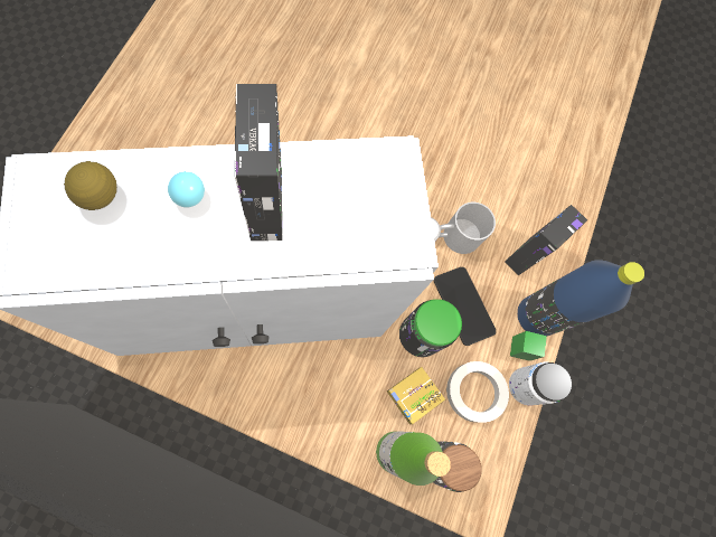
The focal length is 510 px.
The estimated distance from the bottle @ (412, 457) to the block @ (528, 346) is 14.3 inches.
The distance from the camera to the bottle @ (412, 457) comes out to 29.3 inches.
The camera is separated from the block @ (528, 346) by 38.8 inches.
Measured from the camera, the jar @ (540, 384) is 36.0 inches away.
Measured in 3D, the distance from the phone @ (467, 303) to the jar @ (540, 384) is 8.4 inches.
